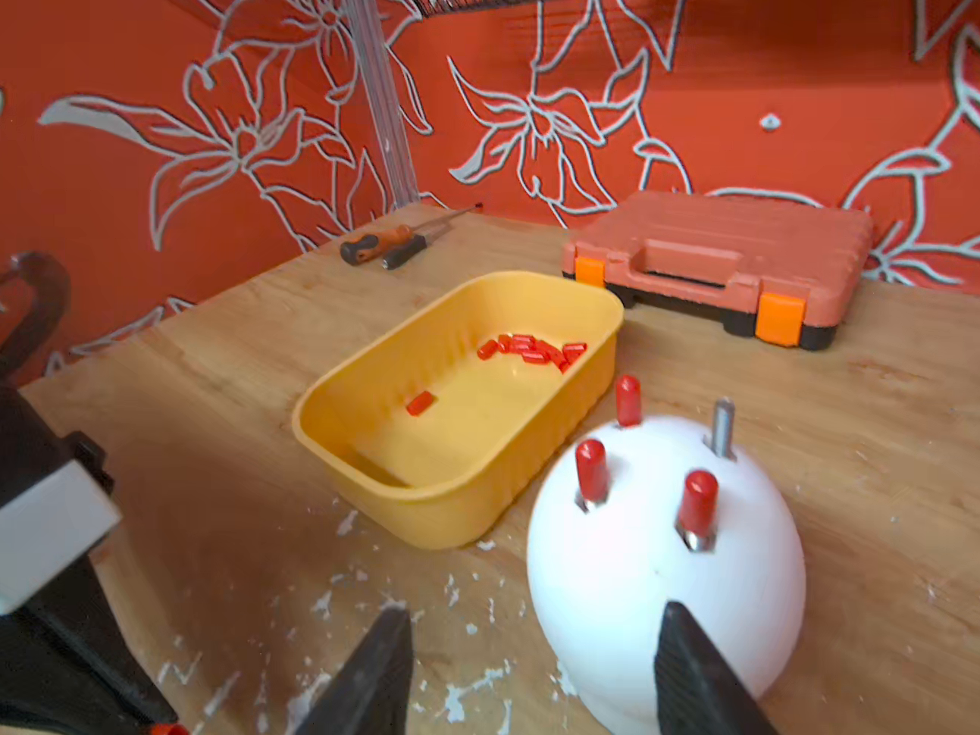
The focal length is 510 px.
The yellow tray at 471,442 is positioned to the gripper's left.
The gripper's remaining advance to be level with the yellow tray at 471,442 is 0.262m.
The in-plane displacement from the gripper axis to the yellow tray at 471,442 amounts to 0.052m to the left and 0.157m down.
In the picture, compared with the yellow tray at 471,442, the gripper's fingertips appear lower.
